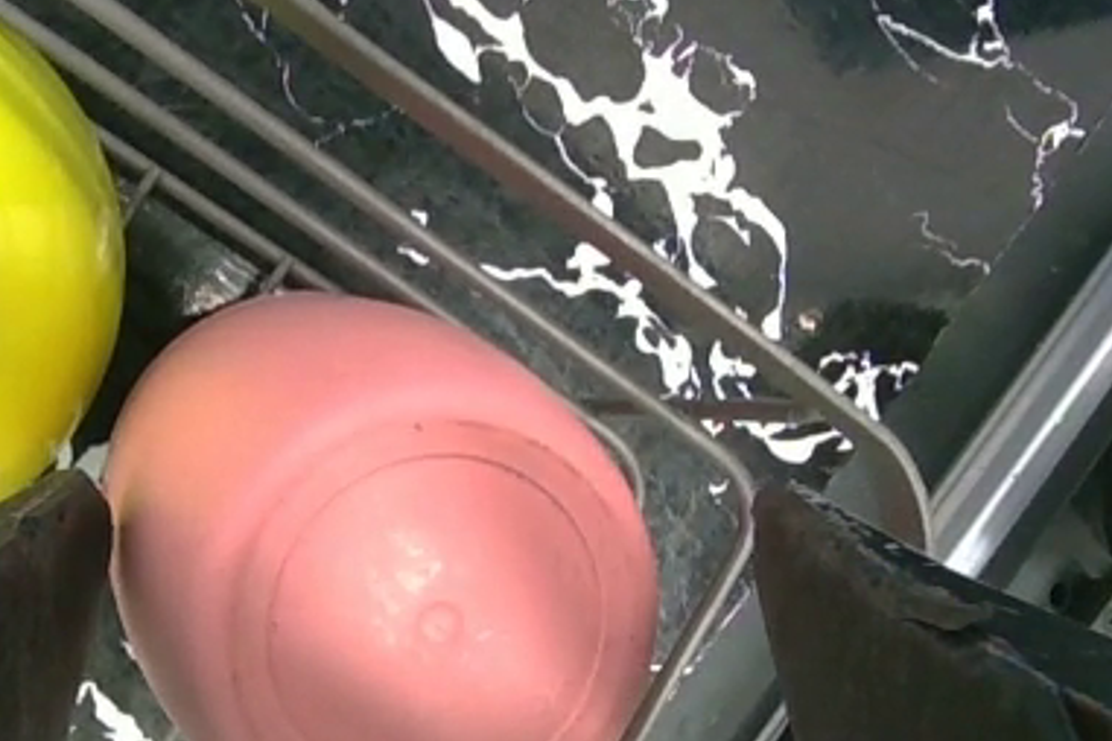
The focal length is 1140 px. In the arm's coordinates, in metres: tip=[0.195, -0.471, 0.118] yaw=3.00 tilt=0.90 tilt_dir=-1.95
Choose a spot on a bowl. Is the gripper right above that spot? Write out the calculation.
Bowl: at (383, 555)
Going straight down, the gripper lands at: (436, 508)
Error right in the picture ≈ -0.015 m
Error up in the picture ≈ 0.000 m
Picture right, in the arm's axes = (cos(yaw), sin(yaw)) = (cos(3.00), sin(3.00)) = (-0.990, 0.141)
Picture up, in the arm's axes = (-sin(yaw), cos(yaw)) = (-0.141, -0.990)
Move = error right × picture right + error up × picture up = -0.015 × (-0.990, 0.141) + 0.000 × (-0.141, -0.990) = (0.015, -0.002) m
Goal = tip + move = (0.195, -0.471) + (0.015, -0.002) = (0.210, -0.473) m
Length of the move = √(0.015² + (-0.002)²) = 0.015 m
Lined up (within 0.02 m)? 0.015 < 0.02, so yes
